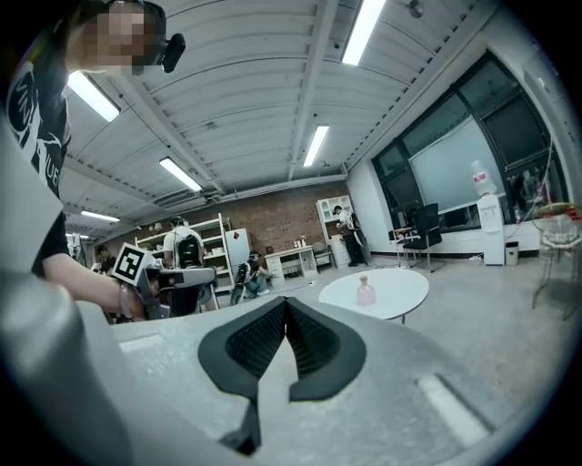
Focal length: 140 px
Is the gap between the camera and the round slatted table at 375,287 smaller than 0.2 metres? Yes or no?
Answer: Not in the image.
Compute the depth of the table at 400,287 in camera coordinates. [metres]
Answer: Around 0.45 metres.
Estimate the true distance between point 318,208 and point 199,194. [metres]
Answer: Around 3.20 metres.
